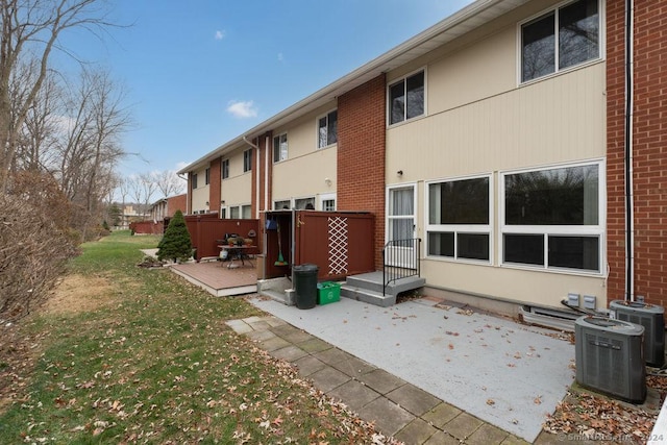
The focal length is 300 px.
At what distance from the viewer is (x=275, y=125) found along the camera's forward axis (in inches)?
469

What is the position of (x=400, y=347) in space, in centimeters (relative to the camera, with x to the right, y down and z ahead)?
(95, 177, 430)

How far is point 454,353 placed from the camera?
4.09 meters

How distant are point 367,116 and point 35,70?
13911 mm

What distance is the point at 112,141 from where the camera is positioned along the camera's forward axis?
2412cm

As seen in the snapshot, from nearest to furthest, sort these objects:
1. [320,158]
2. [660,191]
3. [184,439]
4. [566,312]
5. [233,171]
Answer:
[184,439], [660,191], [566,312], [320,158], [233,171]

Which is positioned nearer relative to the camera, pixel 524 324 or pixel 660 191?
pixel 660 191

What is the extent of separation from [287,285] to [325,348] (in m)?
3.80

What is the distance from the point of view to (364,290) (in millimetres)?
6957

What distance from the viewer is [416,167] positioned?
23.9ft

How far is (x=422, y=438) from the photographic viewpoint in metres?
2.47

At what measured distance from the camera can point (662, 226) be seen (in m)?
4.19

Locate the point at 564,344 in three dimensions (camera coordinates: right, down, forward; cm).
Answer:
(334, 176, 438)

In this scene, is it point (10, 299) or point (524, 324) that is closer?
point (10, 299)

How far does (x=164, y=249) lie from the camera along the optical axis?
39.8 ft

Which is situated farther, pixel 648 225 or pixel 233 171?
pixel 233 171

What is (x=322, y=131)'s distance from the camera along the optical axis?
10.3m

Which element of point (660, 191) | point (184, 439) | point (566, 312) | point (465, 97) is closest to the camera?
point (184, 439)

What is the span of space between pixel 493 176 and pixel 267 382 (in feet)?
17.6

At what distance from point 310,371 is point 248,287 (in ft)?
14.9

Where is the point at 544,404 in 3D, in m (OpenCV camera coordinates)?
(2.05, 1.77, 2.94)

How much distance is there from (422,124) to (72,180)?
24.9 metres

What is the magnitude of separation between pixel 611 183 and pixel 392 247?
436 centimetres
